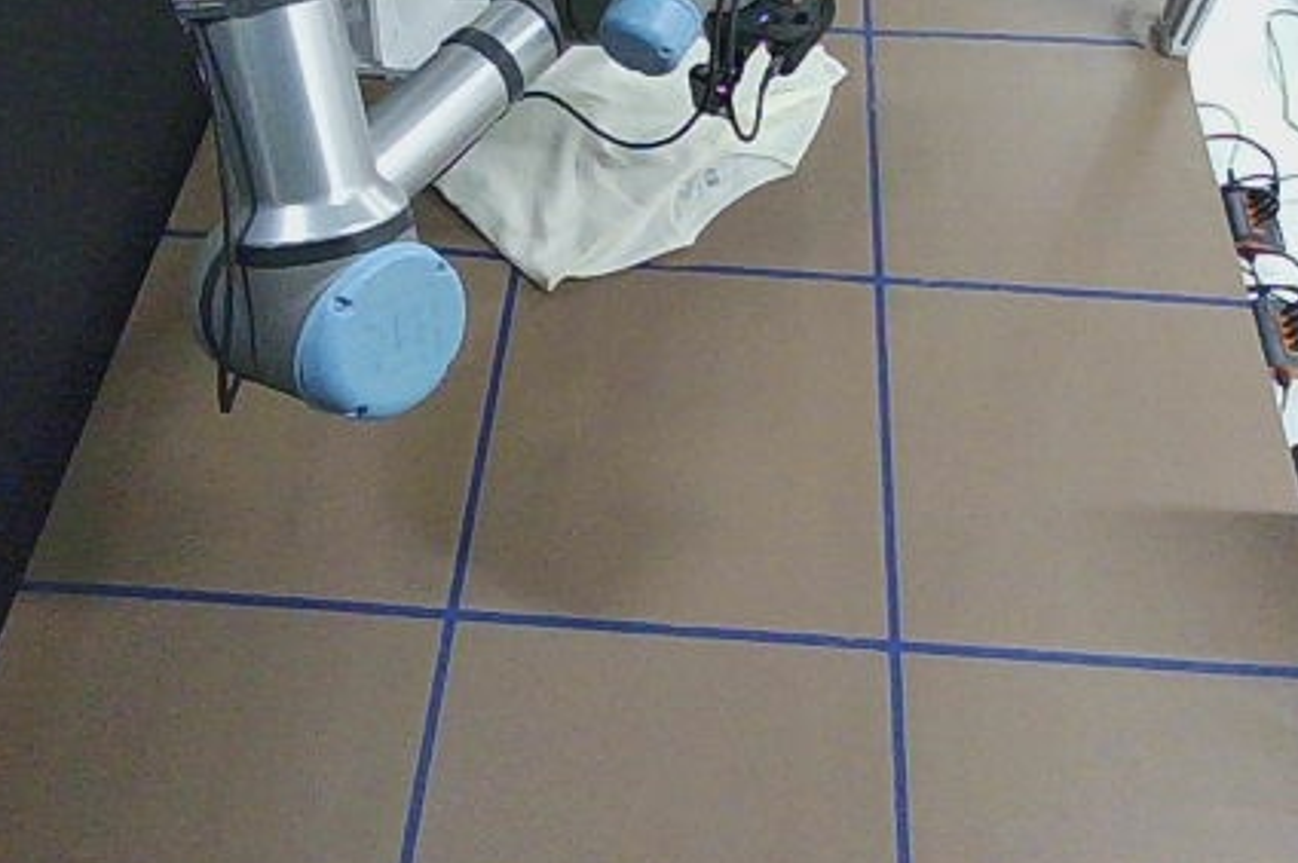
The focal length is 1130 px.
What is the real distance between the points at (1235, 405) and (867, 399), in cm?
37.1
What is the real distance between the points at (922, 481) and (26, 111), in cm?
92.2
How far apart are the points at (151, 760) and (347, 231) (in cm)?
56.1
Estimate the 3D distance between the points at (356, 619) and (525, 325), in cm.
34.0
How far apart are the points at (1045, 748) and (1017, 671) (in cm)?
6.5
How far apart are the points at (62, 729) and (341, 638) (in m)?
0.237
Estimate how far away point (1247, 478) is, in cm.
109.4
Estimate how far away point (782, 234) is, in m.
1.269
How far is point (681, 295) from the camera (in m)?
1.225
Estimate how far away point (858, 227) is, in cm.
127.5
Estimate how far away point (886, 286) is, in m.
1.232
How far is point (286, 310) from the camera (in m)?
0.687
